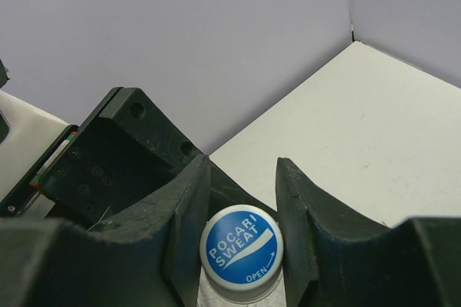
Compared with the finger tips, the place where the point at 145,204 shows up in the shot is lower.
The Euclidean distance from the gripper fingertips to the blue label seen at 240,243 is 42 mm.
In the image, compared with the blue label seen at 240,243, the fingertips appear higher.
